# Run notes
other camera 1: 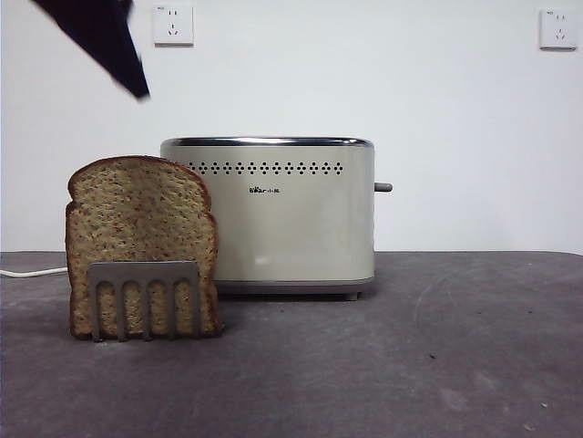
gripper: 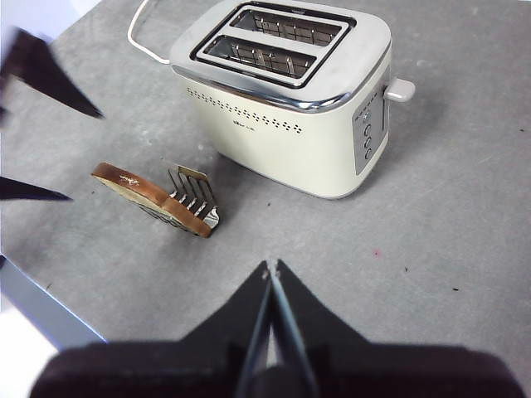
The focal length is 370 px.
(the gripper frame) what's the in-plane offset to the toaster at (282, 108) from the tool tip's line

10 millimetres to the right / 20 millimetres up

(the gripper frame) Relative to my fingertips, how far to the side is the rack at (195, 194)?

113 millimetres to the left

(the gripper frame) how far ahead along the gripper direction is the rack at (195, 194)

409 millimetres

